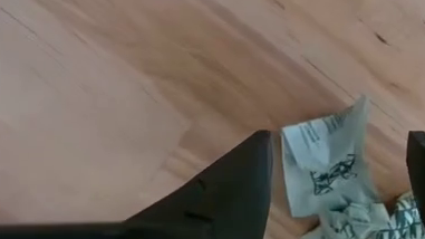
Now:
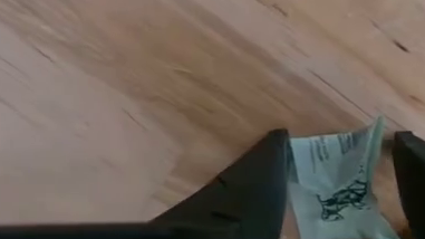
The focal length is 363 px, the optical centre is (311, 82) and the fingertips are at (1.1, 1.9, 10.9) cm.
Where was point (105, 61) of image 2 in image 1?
[128, 43]
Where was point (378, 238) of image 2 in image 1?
[362, 201]
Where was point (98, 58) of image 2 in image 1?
[123, 40]
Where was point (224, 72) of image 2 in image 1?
[230, 55]
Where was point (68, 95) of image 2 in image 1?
[95, 72]
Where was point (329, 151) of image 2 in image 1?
[318, 133]
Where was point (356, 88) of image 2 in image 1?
[342, 74]
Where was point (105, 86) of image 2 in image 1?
[127, 65]
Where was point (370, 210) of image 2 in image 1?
[357, 177]
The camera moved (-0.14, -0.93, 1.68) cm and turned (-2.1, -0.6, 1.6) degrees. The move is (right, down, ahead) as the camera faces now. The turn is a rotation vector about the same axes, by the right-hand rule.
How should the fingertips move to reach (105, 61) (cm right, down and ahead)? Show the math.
Match in image 1: (128, 43)
Lens distortion: small
Corrected for the turn = (128, 43) rotated by (2.1, 0.6, -1.6) degrees = (131, 35)
Parallax in x = 131 − 105 = 26 px
Pixels from centre = 131 − 311 = -180 px
Depth = (focal length × move right − pixels from centre × move ahead) / parallax = (363 × (-0.14) − (-180) × 1.68) / 26 = (-50.82 − (-302.4)) / 26 = 251.58 / 26 = 9.7 cm
Right of the camera = (x − centre x) × depth / focal length = (105 − 311) × 9.7 / 363 = -5.5 cm
Down from the camera = (y − centre y) × depth / focal length = (61 − 82) × 9.7 / 363 = -0.6 cm
From the fingertips = (right, down, depth) − fingertips = (-5.5, -0.6, 9.7) − (1.1, 1.9, 10.9) = (-6.6, -2.5, -1.2) cm
Between the fingers? no
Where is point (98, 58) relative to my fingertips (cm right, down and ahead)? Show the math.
Match in image 1: (123, 40)
Lens distortion: small
Corrected for the turn = (123, 40) rotated by (2.1, 0.6, -1.6) degrees = (126, 32)
Parallax in x = 126 − 98 = 28 px
Pixels from centre = 126 − 311 = -185 px
Depth = (focal length × move right − pixels from centre × move ahead) / parallax = (363 × (-0.14) − (-185) × 1.68) / 28 = (-50.82 − (-310.8)) / 28 = 259.98 / 28 = 9.3 cm
Right of the camera = (x − centre x) × depth / focal length = (98 − 311) × 9.3 / 363 = -5.5 cm
Down from the camera = (y − centre y) × depth / focal length = (58 − 82) × 9.3 / 363 = -0.6 cm
From the fingertips = (right, down, depth) − fingertips = (-5.5, -0.6, 9.3) − (1.1, 1.9, 10.9) = (-6.6, -2.5, -1.6) cm
Between the fingers? no
